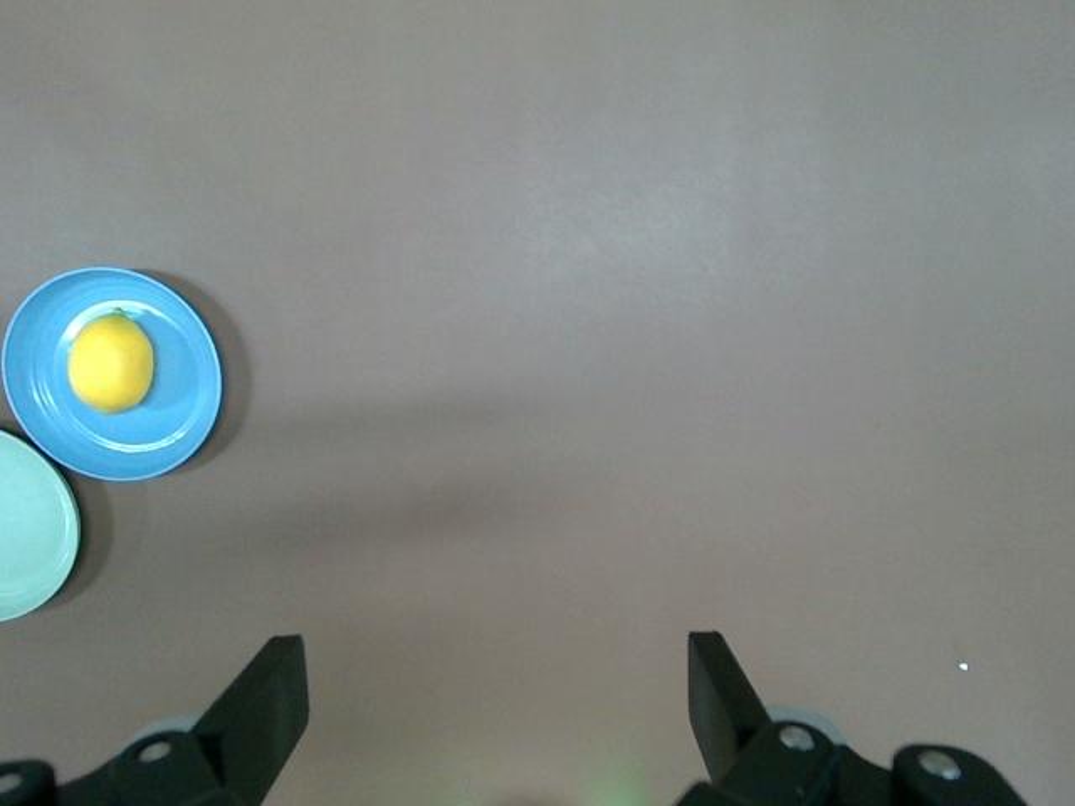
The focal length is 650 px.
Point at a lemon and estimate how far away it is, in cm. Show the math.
Location: (111, 363)
Edge pixels: (78, 397), (144, 332)
Apparent size = sqrt((144 - 78)^2 + (397 - 332)^2) = 93 px
Physical size: about 7.7 cm
Depth = focal length * physical size / apparent size = 650 * 7.7 / 93 = 53.8 cm
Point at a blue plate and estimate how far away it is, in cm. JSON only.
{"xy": [177, 423], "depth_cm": 61.0}
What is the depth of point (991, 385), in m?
0.621
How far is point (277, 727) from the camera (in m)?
0.132
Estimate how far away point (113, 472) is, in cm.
60.7
